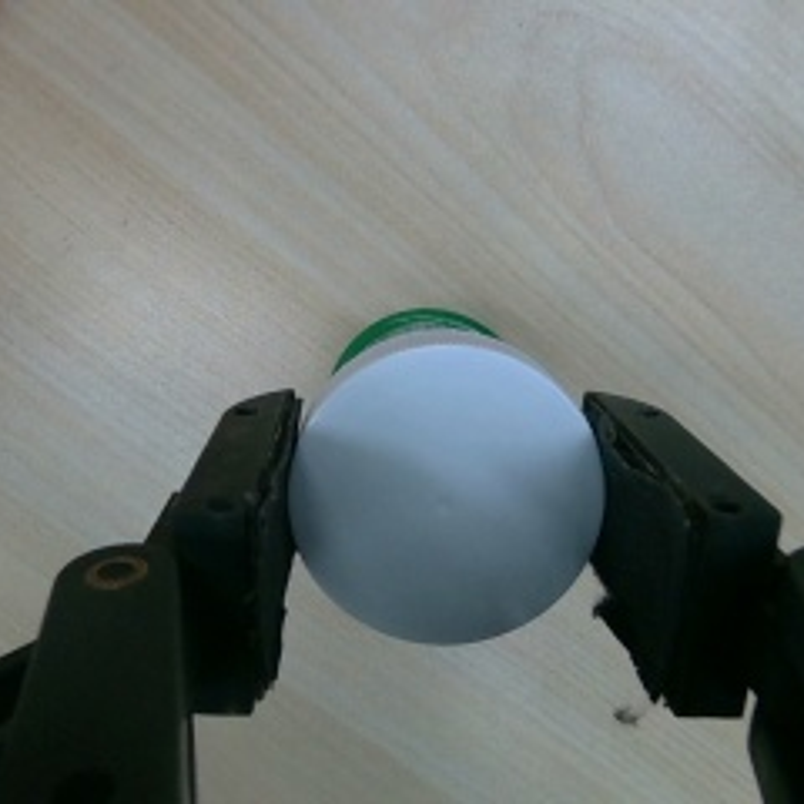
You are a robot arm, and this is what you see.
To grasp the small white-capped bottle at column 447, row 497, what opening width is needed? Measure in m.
0.037 m
